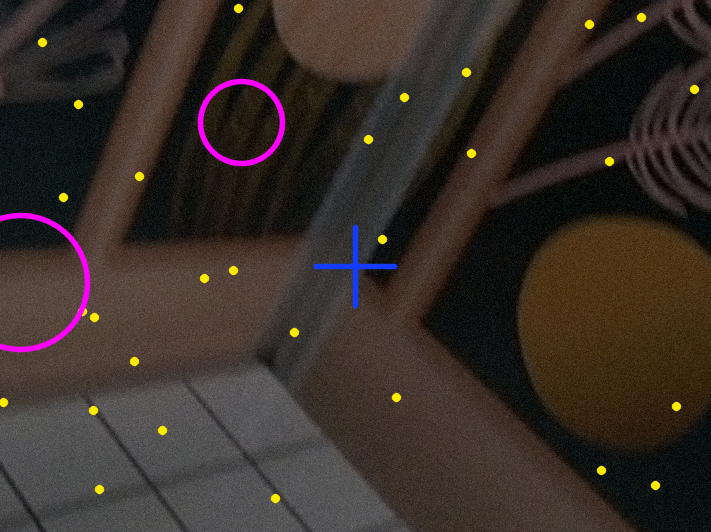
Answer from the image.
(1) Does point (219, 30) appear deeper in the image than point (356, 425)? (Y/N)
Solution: N
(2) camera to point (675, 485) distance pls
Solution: 775 millimeters
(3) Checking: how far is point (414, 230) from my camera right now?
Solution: 919 millimeters
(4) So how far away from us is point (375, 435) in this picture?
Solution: 954 millimeters
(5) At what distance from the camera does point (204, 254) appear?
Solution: 865 millimeters
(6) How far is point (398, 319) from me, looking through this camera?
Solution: 934 millimeters
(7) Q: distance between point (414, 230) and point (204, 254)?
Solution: 187 millimeters
